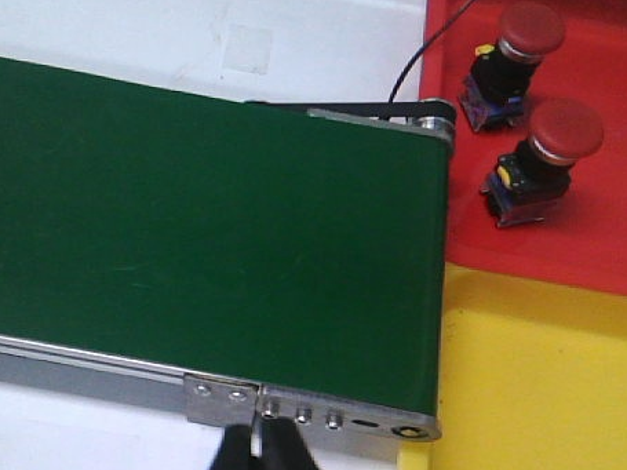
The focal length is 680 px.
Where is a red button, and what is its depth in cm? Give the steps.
Location: (532, 29)
Opposite edges: (500, 28), (564, 28)
Size in pixels = 564 - 500 = 64 px
Actual size: about 3.6 cm
Depth = focal length * actual size / size in pixels = 680 * 3.6 / 64 = 38.2 cm
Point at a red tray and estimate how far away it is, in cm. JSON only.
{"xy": [622, 236], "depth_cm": 41.7}
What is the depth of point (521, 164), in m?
0.377
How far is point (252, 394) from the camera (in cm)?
29.3
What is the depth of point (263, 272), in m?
0.313
